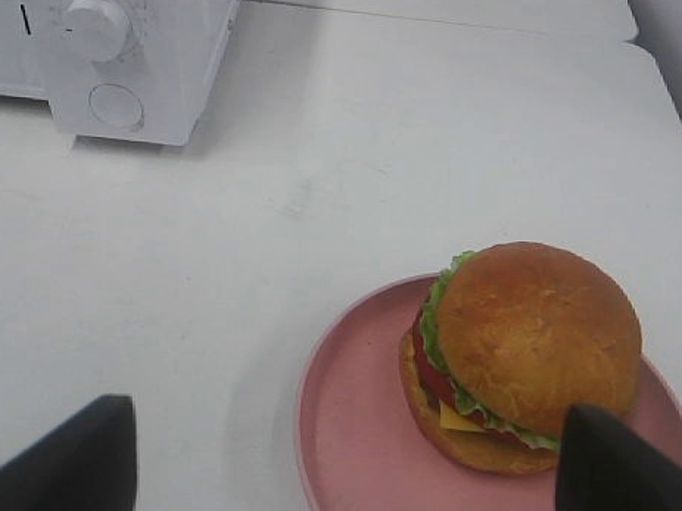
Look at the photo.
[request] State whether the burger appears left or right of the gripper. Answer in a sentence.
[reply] To grasp the burger, the jaws have to slide right.
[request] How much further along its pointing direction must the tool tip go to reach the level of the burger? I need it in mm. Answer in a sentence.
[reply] To be level with the burger, the gripper must still advance 192 millimeters.
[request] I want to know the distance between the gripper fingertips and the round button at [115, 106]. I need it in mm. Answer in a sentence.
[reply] The gap between the jaw tips and the round button at [115, 106] is about 430 millimeters.
